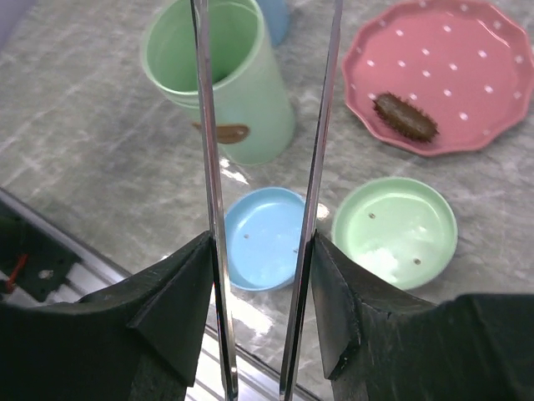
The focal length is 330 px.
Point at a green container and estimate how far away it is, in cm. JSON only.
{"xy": [254, 117], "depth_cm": 30.1}
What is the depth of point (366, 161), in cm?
36.6
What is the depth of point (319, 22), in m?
0.426
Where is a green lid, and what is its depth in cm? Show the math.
Pixel: (395, 227)
Endpoints: (347, 196), (450, 260)
Size in pixels = √((450 − 347)² + (260 − 196)²) = 121 px
Actual size ≈ 11.1 cm
Depth = focal length × actual size / size in pixels = 330 × 11.1 / 121 = 30.3 cm
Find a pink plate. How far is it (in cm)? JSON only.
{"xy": [453, 58], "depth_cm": 36.5}
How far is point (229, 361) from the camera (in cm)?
13.0
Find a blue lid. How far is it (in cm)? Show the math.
Pixel: (264, 220)
Endpoints: (264, 188), (264, 290)
Size in pixels = 290 − 188 = 102 px
Actual size ≈ 10.8 cm
Depth = focal length × actual size / size in pixels = 330 × 10.8 / 102 = 34.9 cm
